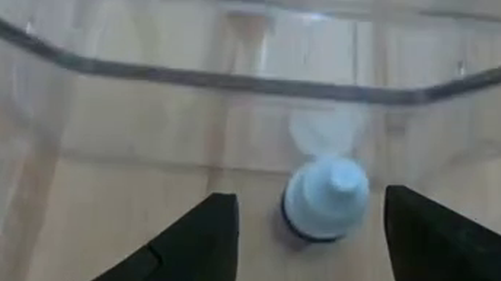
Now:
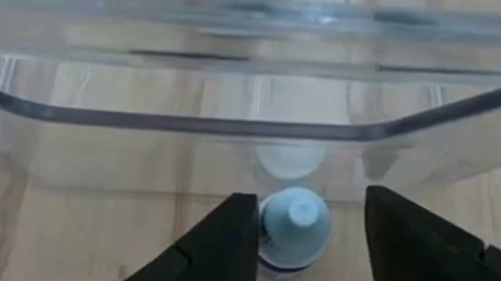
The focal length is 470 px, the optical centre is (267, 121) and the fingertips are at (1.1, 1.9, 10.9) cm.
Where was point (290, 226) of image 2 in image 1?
[330, 191]
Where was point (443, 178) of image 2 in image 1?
[474, 157]
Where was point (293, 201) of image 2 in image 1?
[334, 166]
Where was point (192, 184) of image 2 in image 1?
[225, 156]
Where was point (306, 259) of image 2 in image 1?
[342, 229]
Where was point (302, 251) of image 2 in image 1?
[339, 219]
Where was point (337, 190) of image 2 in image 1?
[369, 167]
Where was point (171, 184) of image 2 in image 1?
[202, 156]
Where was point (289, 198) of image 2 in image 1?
[328, 164]
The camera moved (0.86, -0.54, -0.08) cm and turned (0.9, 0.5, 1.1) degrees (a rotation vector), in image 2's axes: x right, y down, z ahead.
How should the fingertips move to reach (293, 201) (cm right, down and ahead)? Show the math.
In image 1: (334, 166)
Lens distortion: small
Corrected for the turn = (334, 166) rotated by (-0.9, -0.5, -1.1) degrees = (331, 172)
Disparity in x = 331 − 293 = 38 px
Pixels from centre = 331 − 267 = 64 px
Depth = (focal length × move right − pixels from centre × move ahead) ÷ disparity = (470 × 0.86 − 64 × (-0.08)) ÷ 38 = (404.2 − (-5.12)) ÷ 38 = 409.32 ÷ 38 = 10.8 cm
Right of the camera = (x − centre x) × depth ÷ focal length = (293 − 267) × 10.8 ÷ 470 = 0.6 cm
Down from the camera = (y − centre y) × depth ÷ focal length = (201 − 121) × 10.8 ÷ 470 = 1.8 cm
Offset = (right, down, depth) − fingertips = (0.6, 1.8, 10.8) − (1.1, 1.9, 10.9) = (-0.5, -0.1, -0.1) cm
Between the fingers? yes
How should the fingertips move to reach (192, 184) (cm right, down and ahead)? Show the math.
In image 1: (225, 156)
Lens distortion: small
Corrected for the turn = (225, 156) rotated by (-0.9, -0.5, -1.1) degrees = (222, 164)
Disparity in x = 222 − 192 = 30 px
Pixels from centre = 222 − 267 = -45 px
Depth = (focal length × move right − pixels from centre × move ahead) ÷ disparity = (470 × 0.86 − (-45) × (-0.08)) ÷ 30 = (404.2 − 3.6) ÷ 30 = 400.6 ÷ 30 = 13.4 cm
Right of the camera = (x − centre x) × depth ÷ focal length = (192 − 267) × 13.4 ÷ 470 = -2.1 cm
Down from the camera = (y − centre y) × depth ÷ focal length = (184 − 121) × 13.4 ÷ 470 = 1.8 cm
Offset = (right, down, depth) − fingertips = (-2.1, 1.8, 13.4) − (1.1, 1.9, 10.9) = (-3.2, -0.1, 2.5) cm
Between the fingers? no
